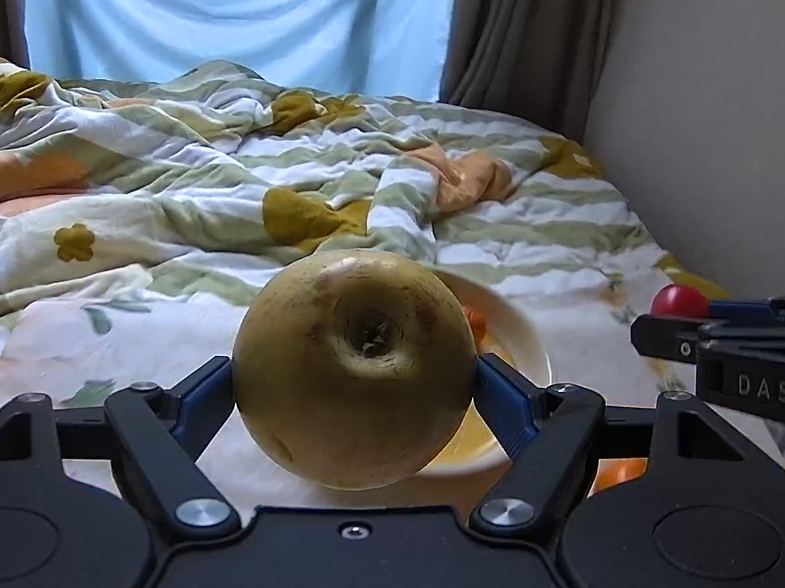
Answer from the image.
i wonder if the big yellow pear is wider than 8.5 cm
no
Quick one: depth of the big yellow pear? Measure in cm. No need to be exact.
12
